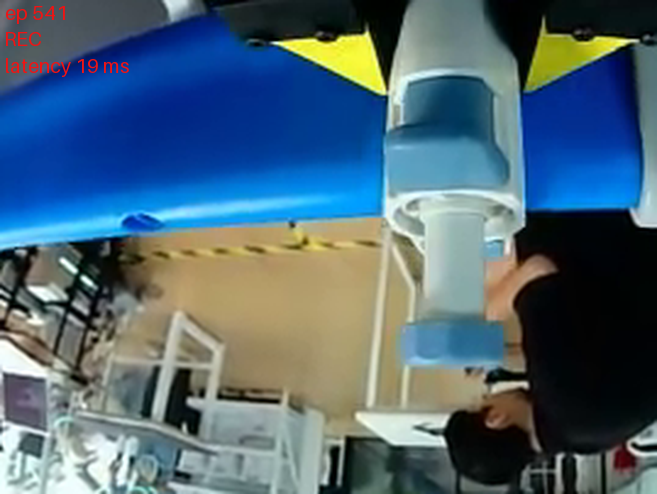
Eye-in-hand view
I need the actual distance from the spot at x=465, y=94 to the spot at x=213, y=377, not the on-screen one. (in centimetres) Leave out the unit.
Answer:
347
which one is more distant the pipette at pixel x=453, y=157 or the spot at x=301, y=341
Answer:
spot at x=301, y=341
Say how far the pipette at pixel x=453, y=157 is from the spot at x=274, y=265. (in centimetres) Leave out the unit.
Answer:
234
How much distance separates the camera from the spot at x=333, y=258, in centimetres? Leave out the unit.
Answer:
227
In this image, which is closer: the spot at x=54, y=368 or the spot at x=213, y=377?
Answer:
spot at x=54, y=368
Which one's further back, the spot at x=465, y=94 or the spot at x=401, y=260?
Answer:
spot at x=401, y=260
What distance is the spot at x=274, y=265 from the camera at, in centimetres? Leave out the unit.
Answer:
240
